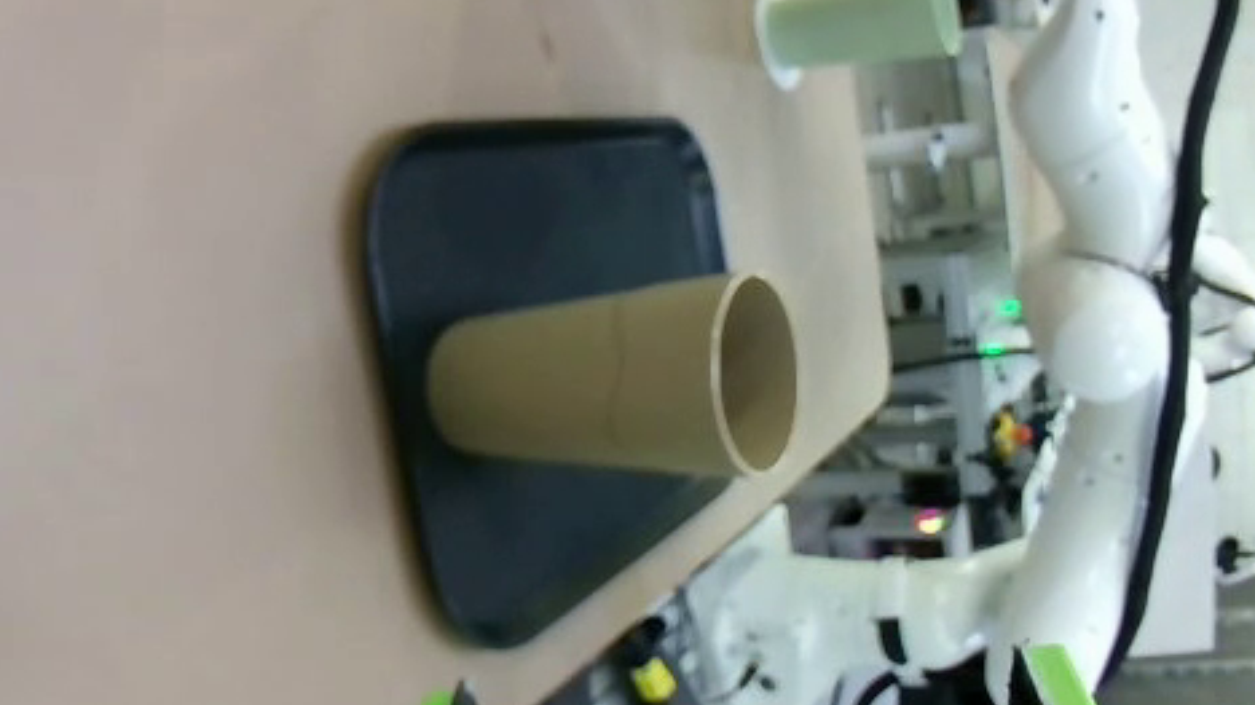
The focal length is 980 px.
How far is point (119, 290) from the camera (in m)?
0.31
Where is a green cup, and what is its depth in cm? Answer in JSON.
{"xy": [883, 14], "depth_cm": 77.1}
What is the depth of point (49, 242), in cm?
28.7
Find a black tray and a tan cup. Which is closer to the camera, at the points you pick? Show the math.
Black tray: pixel (492, 215), depth ≈ 50.0 cm
Tan cup: pixel (663, 376), depth ≈ 37.2 cm
Compare the depths: 37.2 < 50.0
Closer: tan cup
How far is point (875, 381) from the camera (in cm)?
103.1
